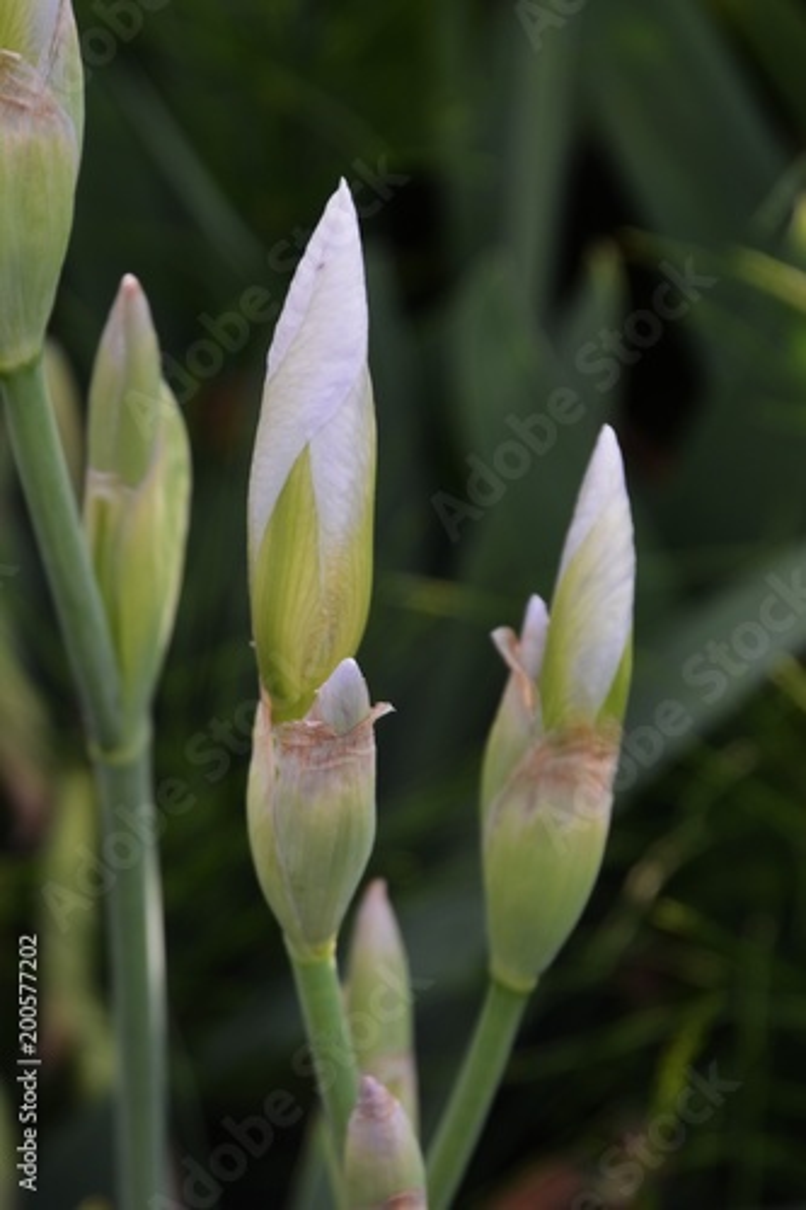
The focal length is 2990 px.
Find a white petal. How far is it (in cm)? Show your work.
Location: (313, 361)
Edge pixels: (250, 555), (342, 182)
Size in the image = √((342 − 250)² + (555 − 182)²) = 384 px
Real size ≈ 5.3 cm
Distance = focal length × real size ÷ size in the image = 2990 × 5.3 ÷ 384 = 41.3 cm
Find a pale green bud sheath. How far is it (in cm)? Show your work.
Location: (560, 734)
Edge pixels: (511, 986), (613, 434)
Size in the image = √((613 − 511)² + (986 − 434)²) = 561 px
Real size ≈ 8.6 cm
Distance = focal length × real size ÷ size in the image = 2990 × 8.6 ÷ 561 = 45.8 cm
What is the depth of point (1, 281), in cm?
43.2
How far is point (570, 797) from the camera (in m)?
0.460
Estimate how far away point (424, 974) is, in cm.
66.8
